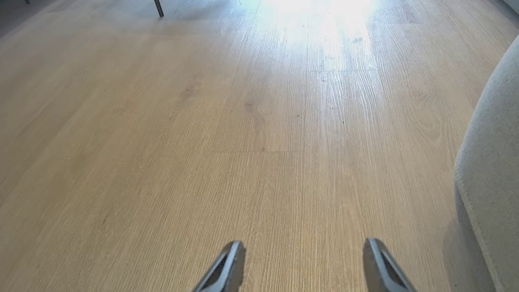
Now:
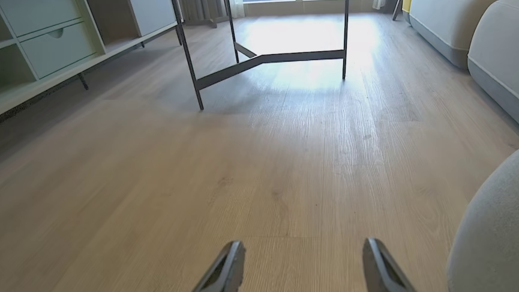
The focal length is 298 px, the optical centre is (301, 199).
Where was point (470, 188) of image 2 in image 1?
[476, 93]
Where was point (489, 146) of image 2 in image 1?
[498, 49]
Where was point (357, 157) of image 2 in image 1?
[345, 63]
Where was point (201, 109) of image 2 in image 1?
[161, 16]
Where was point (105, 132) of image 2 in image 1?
[48, 47]
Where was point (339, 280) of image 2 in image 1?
[325, 196]
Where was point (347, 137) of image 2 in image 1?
[334, 41]
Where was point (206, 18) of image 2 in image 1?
out of view
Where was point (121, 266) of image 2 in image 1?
[68, 191]
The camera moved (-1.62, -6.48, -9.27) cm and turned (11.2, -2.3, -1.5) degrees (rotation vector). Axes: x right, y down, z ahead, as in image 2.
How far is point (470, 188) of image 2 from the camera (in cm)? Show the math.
In image 1: (476, 93)
Lens distortion: small
Without the rotation = (476, 93) rotated by (-11.2, 2.3, 1.5) degrees = (486, 158)
Shift in y = 158 - 188 = -30 px
Pixels from centre = 158 - 199 = -41 px
Depth = (focal length * move down - pixels from centre * move ahead) / shift = (298 * (-6.48) - (-41) * (-9.27)) / (-30) = (-1931.04 - 380.07) / (-30) = -2311.11 / (-30) = 77.0 cm
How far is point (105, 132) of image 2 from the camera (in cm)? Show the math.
In image 1: (48, 47)
Lens distortion: too large to triangulate
Depth by eye ~ 115.6 cm
